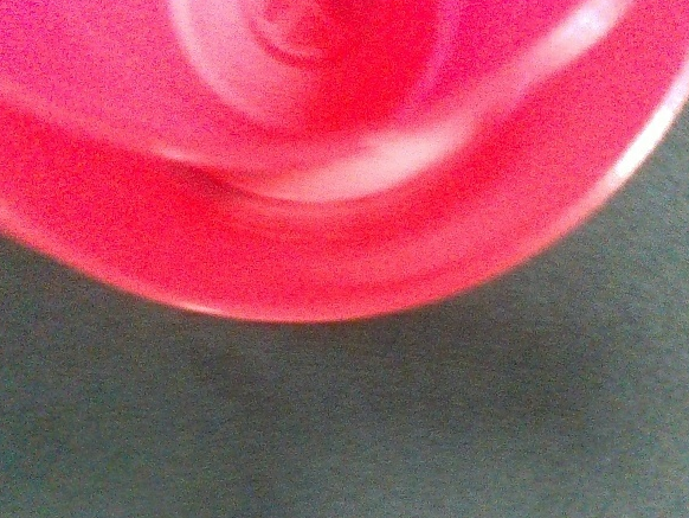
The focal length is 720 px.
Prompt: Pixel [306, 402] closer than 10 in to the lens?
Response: yes

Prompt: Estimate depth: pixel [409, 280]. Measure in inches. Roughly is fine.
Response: roughly 4 in

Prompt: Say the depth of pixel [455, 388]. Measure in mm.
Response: roughly 144 mm

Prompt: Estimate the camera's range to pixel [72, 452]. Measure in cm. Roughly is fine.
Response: roughly 15 cm

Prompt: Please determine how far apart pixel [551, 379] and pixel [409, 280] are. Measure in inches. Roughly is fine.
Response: roughly 2 in

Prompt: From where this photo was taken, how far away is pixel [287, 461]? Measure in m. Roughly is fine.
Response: roughly 0.15 m

